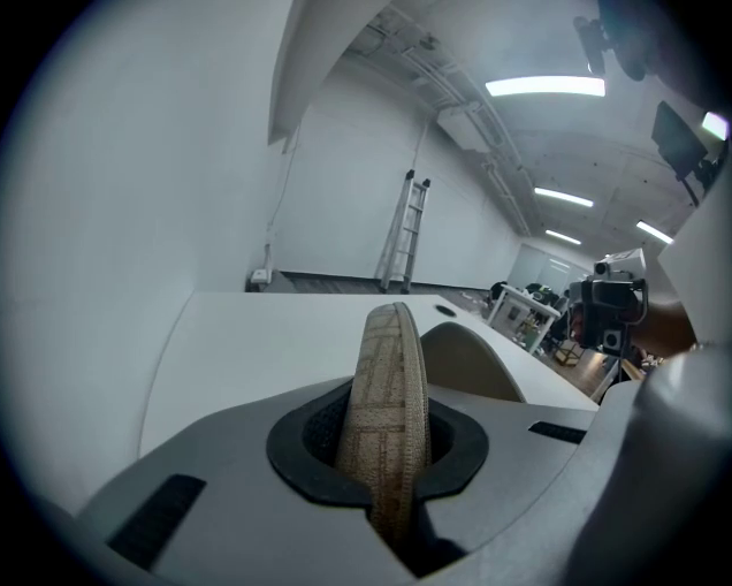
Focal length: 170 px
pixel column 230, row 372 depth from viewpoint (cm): 13
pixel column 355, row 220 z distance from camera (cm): 251
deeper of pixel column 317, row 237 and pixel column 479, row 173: pixel column 479, row 173
